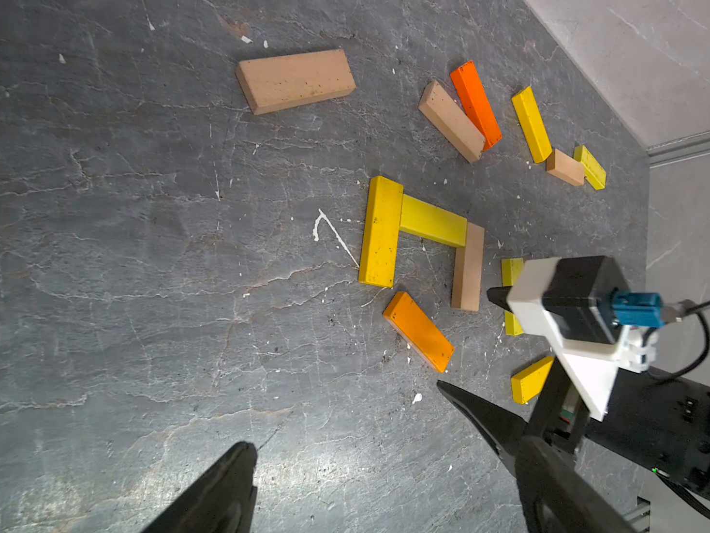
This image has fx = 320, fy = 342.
1. How far does the hand need to go straight ahead to be even with the orange block at pixel <406, 317> in m? Reply in plain English.
Moving straight along its axis, the tool tip reaches the level of the orange block at pixel <406, 317> after 0.192 meters.
2. how far do I still have to push forward to be even with the long yellow block at pixel <384, 204>
I need it in m. Reply in plain English.
The forward offset of the long yellow block at pixel <384, 204> from the gripper's fingertips along the gripper's axis is 0.222 meters.
3. the move, not forward, that aims the claw at the long yellow block at pixel <384, 204> in m? Reply in plain English.
To point right at the long yellow block at pixel <384, 204>, I need to shift 0.002 meters to the left and 0.013 meters up.
4. Camera view: the orange block at pixel <406, 317> left or right of the gripper? Reply in plain English.
To reach the orange block at pixel <406, 317>, the hand has to go right.
